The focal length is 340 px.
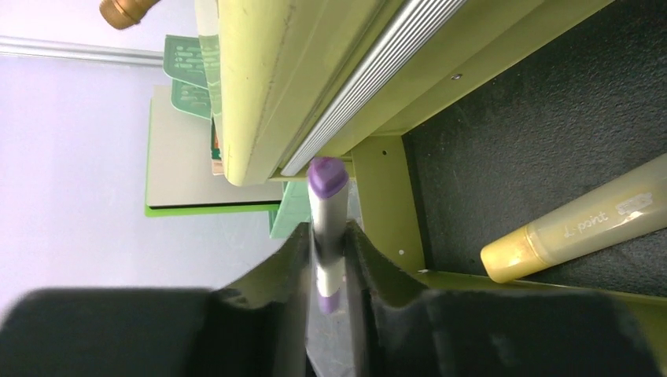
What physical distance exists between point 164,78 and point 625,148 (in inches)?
36.20

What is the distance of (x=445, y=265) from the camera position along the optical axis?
272 mm

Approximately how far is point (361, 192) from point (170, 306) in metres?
0.264

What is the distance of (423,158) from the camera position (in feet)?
0.939

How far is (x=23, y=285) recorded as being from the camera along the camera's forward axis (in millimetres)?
716

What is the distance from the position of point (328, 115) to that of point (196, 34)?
725 mm

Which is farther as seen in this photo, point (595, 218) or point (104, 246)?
point (104, 246)

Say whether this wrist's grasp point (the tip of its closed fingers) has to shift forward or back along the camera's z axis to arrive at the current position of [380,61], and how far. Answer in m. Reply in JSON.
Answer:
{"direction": "back", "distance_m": 0.047}

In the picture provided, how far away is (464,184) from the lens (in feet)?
0.795

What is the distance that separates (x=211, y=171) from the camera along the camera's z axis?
23.58 inches

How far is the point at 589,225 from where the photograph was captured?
14.4 cm

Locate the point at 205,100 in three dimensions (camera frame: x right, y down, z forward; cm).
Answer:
(-23.0, -16.2, 61.7)

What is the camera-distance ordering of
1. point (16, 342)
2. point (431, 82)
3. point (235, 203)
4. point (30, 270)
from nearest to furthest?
point (16, 342), point (431, 82), point (235, 203), point (30, 270)

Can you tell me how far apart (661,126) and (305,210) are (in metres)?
0.539

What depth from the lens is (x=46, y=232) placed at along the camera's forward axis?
0.737 meters

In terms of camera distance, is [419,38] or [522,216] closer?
[419,38]

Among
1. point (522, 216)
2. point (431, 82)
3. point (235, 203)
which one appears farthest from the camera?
point (235, 203)

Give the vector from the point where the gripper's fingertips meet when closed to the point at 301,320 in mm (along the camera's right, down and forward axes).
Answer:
(-8, 23, -46)

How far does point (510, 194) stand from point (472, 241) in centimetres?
4.9

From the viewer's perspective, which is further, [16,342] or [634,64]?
[634,64]

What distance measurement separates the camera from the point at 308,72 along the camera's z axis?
0.101 meters

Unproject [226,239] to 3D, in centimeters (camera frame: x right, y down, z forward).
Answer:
(-26.3, 12.4, 85.1)

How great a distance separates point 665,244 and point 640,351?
15.0cm

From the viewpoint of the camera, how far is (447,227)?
0.870 feet

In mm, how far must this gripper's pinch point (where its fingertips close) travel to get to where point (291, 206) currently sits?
473

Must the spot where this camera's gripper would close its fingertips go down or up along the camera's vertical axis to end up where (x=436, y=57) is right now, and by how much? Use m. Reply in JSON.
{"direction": "up", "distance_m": 0.070}

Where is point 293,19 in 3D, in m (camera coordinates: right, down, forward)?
(-0.008, -0.037, 0.073)
